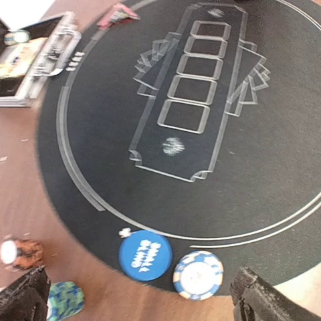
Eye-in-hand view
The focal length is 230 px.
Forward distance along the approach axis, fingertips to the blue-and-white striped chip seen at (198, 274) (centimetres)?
5.7 centimetres
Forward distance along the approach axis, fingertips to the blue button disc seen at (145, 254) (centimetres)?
8.5 centimetres
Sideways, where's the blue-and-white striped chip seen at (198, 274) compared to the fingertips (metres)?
right 0.050 metres
